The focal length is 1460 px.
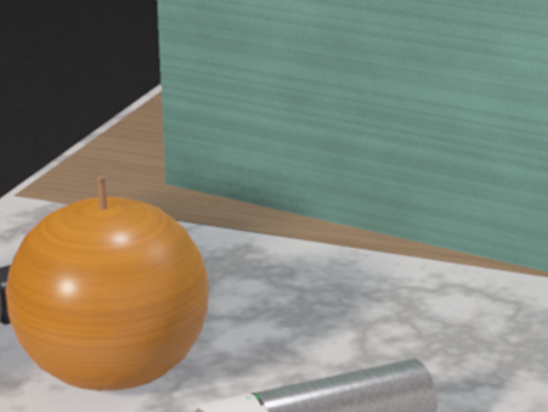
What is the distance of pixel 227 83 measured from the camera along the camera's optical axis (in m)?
0.588

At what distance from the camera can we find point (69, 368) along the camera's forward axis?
0.442 m

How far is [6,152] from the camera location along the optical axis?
2.867 m

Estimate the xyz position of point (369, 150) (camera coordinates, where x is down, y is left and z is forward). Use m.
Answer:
(-0.021, -0.037, 0.564)

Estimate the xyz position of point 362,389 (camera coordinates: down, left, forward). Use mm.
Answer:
(54, -26, 426)

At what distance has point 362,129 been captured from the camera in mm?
562

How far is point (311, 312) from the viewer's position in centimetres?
51.4

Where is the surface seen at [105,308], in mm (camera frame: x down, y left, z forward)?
(30, 50, 432)

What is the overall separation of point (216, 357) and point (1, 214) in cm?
15.2

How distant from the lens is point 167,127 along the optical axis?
0.612 metres

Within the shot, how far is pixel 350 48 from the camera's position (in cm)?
55.3

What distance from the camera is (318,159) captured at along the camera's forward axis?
22.75 inches

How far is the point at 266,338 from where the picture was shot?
19.56 inches
